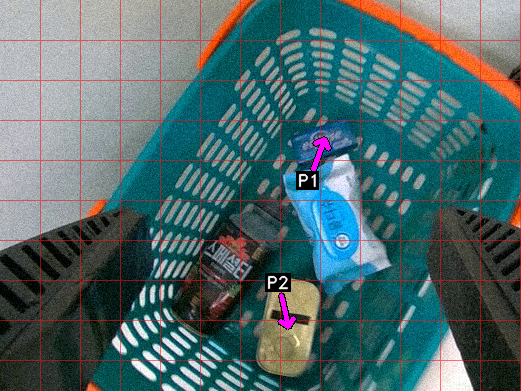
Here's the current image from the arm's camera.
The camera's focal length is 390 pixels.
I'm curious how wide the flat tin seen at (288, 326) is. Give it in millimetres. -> around 59 mm
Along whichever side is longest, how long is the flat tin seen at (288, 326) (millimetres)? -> around 101 mm
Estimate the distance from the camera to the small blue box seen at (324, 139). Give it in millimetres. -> around 470 mm
